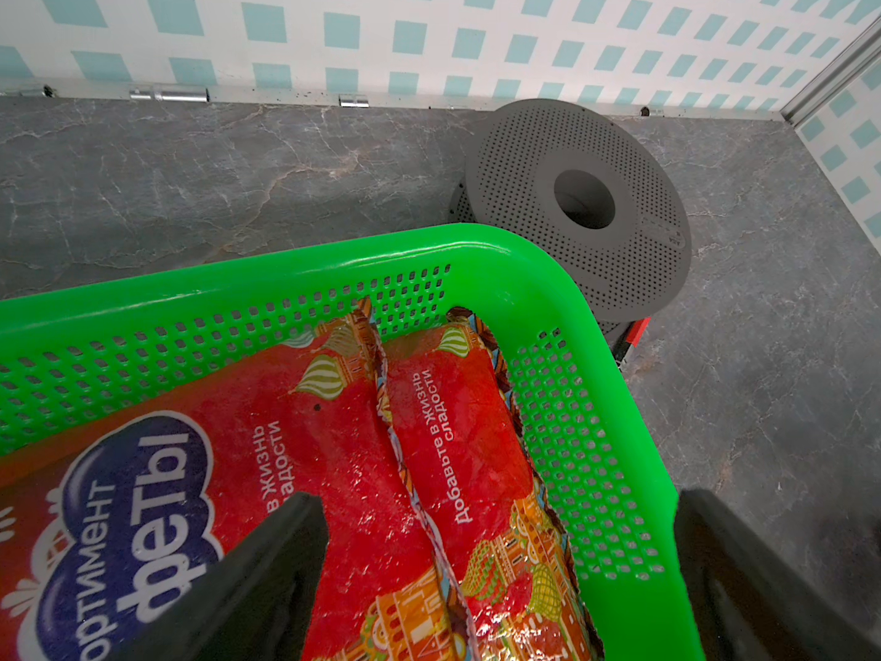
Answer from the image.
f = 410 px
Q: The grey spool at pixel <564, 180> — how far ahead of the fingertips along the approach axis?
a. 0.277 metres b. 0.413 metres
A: a
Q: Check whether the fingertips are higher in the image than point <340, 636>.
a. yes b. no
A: a
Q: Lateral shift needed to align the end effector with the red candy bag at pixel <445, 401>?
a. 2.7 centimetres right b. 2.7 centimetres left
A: b
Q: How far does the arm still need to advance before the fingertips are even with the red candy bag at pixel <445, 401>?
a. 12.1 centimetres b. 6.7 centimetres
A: a
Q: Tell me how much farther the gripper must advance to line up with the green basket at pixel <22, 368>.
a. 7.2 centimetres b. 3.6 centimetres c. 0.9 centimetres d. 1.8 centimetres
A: a
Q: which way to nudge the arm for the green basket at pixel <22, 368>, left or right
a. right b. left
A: b
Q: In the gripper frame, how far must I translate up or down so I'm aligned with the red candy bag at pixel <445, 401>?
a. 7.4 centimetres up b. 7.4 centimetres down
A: b
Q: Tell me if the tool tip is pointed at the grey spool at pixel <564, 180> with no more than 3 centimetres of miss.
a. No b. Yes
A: a
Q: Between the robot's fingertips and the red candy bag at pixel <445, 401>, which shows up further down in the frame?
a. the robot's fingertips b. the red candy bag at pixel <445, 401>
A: a
